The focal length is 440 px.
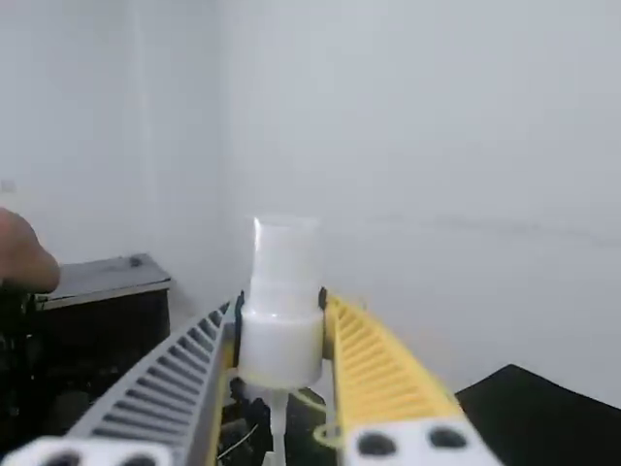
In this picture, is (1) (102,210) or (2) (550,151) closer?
(2) (550,151)

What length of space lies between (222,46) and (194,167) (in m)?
0.368

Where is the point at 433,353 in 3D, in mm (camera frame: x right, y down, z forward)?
(235, 218, 760)

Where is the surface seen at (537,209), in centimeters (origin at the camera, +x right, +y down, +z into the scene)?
(30.9, -2.3, 56.9)

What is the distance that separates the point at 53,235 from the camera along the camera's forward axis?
145.5cm

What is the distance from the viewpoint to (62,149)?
1421 mm

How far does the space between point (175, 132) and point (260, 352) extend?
1.356 m

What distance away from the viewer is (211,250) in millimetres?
1370

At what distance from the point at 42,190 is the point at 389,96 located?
1.191m

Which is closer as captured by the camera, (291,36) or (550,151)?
(550,151)

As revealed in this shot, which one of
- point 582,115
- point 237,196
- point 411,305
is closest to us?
point 582,115

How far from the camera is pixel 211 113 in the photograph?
128.6 cm

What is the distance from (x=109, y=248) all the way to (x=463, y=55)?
1285 millimetres

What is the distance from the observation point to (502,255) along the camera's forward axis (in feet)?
2.028

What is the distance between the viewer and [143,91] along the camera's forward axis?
1424 mm

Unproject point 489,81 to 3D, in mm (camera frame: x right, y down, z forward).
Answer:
(258, -195, 592)

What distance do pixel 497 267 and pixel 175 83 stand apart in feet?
3.598

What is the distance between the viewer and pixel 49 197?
1.431 metres

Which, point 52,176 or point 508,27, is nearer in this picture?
point 508,27

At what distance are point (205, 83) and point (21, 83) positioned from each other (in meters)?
0.585

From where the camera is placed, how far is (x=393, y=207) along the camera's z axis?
2.529 ft

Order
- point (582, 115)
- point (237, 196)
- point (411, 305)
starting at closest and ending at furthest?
point (582, 115) → point (411, 305) → point (237, 196)

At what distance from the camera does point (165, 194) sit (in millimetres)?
1449
